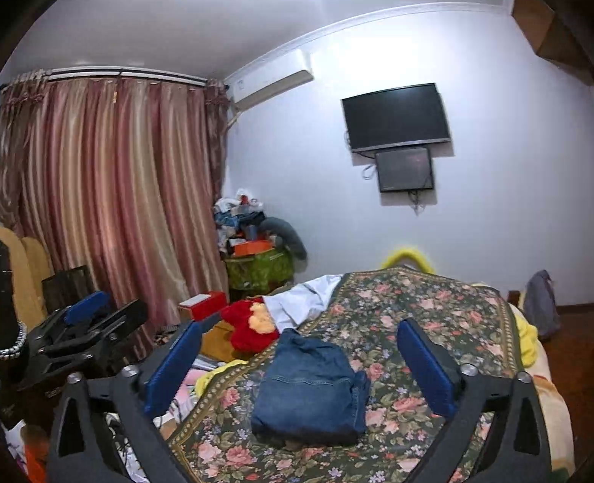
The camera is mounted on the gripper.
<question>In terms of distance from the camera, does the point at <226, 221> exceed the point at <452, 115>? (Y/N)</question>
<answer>Y</answer>
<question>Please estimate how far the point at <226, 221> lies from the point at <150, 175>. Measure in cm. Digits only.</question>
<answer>82</answer>
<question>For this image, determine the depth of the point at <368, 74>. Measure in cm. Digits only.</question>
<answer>140</answer>
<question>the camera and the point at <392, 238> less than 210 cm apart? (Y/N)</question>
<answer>Y</answer>
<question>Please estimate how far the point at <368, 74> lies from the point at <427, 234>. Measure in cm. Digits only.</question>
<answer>129</answer>
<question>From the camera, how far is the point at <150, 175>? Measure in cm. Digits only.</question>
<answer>160</answer>
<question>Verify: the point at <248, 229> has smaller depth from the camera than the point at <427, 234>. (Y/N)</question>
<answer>N</answer>
